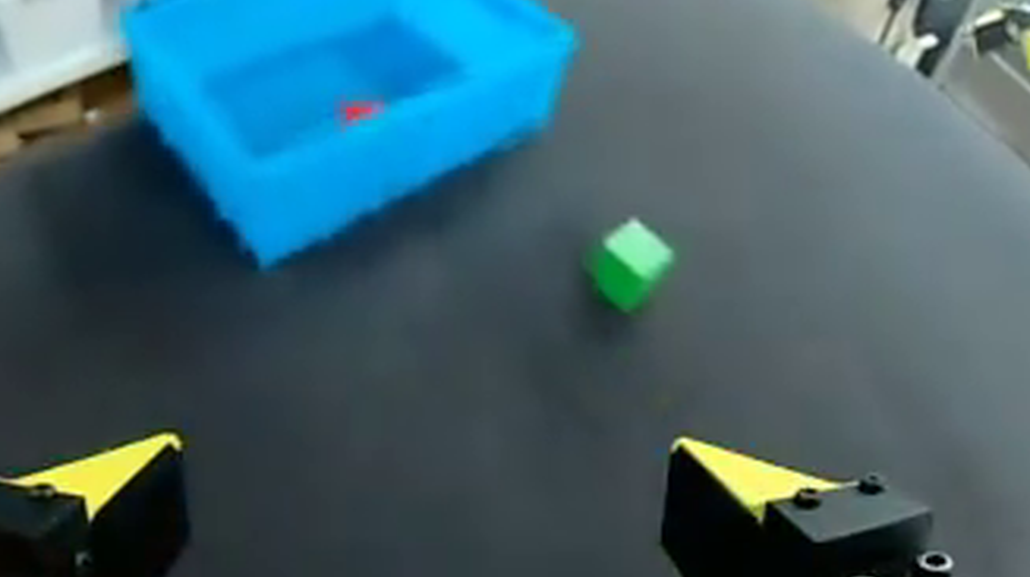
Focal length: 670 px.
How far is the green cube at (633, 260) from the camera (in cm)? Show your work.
True size ≈ 4.0 cm
Edge pixels: (603, 291), (656, 238)
Size in the image = √((656 - 603)² + (291 - 238)²) = 75 px
Depth = focal length · true size / size in the image = 670 · 4.0 / 75 = 35.7 cm
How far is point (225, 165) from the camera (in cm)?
30.0
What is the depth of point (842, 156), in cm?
47.9
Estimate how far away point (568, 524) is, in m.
0.256
